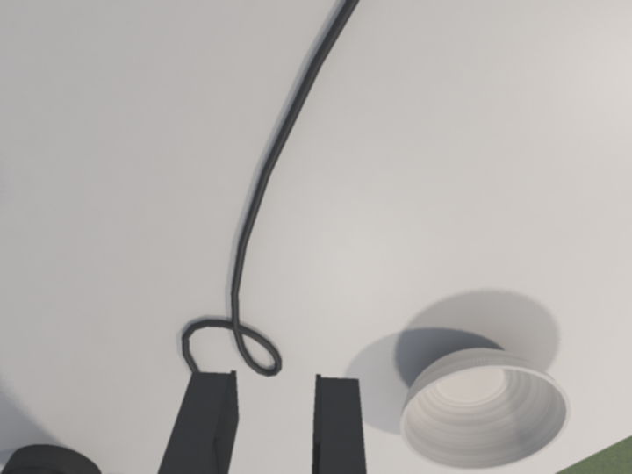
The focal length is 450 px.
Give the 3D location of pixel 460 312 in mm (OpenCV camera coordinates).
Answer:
(105, 55, 329)

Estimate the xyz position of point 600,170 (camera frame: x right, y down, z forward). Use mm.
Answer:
(169, -39, 269)

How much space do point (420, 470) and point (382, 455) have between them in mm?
44

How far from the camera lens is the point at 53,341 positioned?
35.6 centimetres

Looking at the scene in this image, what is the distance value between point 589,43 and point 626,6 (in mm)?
21

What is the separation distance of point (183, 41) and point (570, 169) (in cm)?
23.2

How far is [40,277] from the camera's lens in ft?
1.06

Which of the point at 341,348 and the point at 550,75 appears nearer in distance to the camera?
the point at 550,75

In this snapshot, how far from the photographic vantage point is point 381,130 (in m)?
0.26

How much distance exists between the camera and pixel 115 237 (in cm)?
30.3

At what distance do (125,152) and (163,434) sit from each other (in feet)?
0.91

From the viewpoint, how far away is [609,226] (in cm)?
28.8

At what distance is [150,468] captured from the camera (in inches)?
17.53

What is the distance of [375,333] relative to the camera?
1.125 ft

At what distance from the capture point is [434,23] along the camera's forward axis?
229 mm

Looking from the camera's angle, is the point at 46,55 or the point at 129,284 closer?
the point at 46,55

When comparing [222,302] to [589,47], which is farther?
[222,302]
